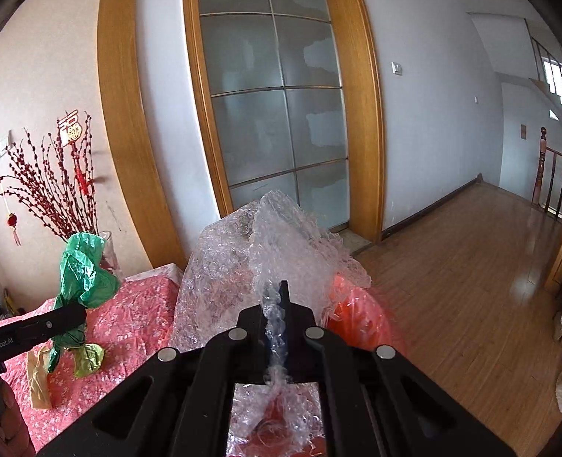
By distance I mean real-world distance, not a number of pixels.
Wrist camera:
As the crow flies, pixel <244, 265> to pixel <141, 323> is 24.4cm.
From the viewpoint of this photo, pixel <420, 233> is 156.7cm away.
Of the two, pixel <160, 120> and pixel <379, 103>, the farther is pixel <379, 103>.
